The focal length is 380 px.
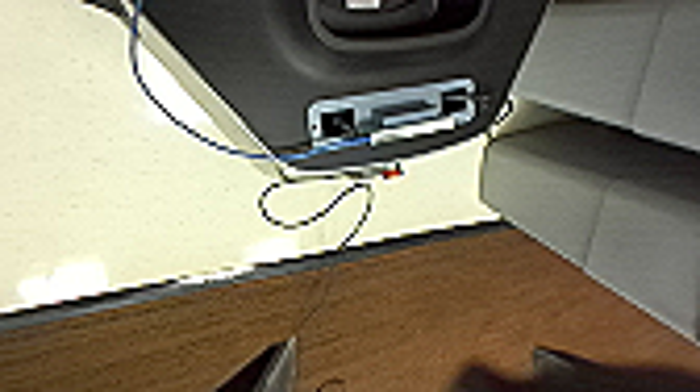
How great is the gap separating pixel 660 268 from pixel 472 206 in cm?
47.4

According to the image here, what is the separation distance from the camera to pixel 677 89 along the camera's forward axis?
61.1 cm

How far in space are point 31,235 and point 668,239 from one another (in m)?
1.109

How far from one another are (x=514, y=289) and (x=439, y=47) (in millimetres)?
1079

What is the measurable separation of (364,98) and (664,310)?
2.262ft

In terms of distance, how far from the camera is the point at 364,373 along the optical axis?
1.079 m

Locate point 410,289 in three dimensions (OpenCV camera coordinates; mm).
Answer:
(172, 267, 1077)

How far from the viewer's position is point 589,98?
742 millimetres

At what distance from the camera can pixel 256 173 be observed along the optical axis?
0.785 m

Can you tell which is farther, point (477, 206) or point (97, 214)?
point (477, 206)

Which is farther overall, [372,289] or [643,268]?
[372,289]

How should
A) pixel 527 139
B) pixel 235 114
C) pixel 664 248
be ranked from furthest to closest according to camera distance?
1. pixel 527 139
2. pixel 664 248
3. pixel 235 114

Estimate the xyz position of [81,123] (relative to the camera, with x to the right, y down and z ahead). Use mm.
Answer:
(-444, -121, 624)

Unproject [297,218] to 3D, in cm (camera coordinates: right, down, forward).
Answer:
(-11.9, 5.3, 86.9)

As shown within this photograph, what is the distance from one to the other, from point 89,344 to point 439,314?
893 millimetres

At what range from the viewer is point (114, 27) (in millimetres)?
593

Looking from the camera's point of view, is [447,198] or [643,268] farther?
[447,198]

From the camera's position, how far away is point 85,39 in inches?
22.98

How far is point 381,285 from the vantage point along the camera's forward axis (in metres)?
1.026

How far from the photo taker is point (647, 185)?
706mm

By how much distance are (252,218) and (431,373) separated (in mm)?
799

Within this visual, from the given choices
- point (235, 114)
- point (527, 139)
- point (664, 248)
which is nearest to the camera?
point (235, 114)

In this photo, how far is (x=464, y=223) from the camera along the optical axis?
3.640 ft
